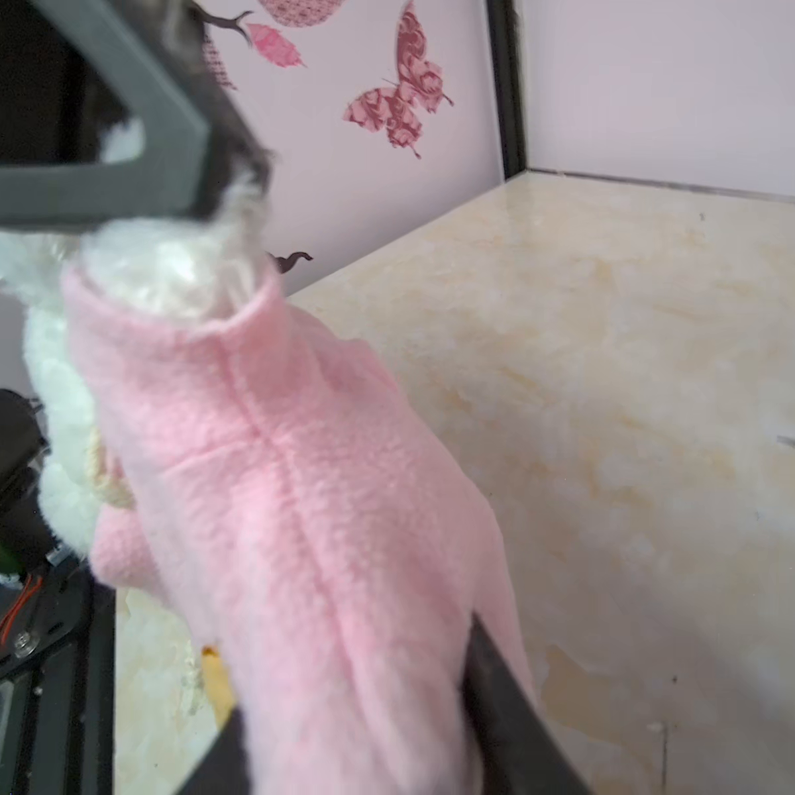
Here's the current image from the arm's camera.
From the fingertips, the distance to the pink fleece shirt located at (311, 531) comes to 4.5cm.
